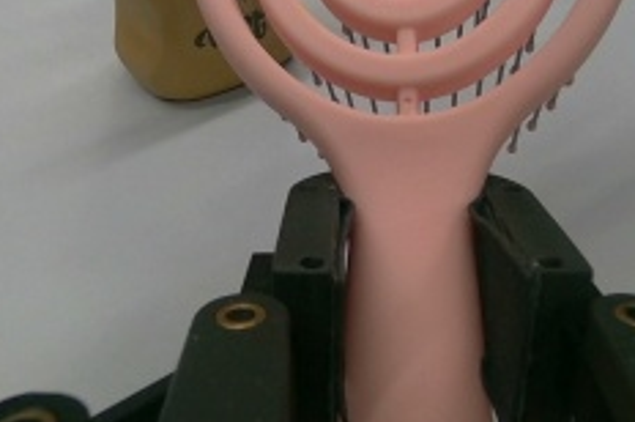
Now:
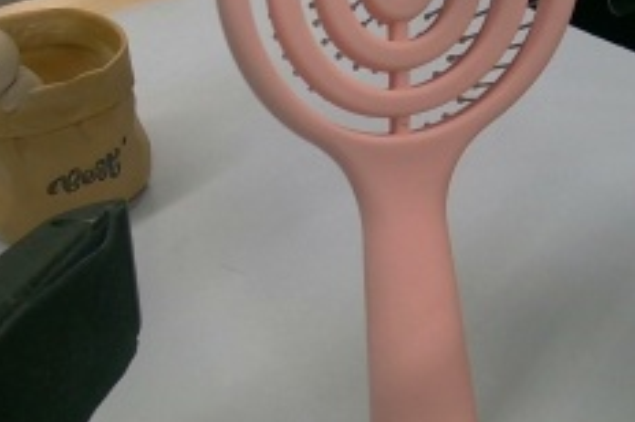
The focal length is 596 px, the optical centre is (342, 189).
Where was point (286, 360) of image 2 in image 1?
hidden
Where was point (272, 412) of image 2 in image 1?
hidden
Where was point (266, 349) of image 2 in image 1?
hidden
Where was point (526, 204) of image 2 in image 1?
out of view
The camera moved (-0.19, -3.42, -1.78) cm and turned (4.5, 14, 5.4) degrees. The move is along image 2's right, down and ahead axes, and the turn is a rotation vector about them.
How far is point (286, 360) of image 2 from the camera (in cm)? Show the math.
In image 1: hidden, so can't triangulate
Depth ≈ 23.6 cm
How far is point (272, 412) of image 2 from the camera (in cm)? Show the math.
In image 1: hidden, so can't triangulate
Depth ≈ 21.9 cm
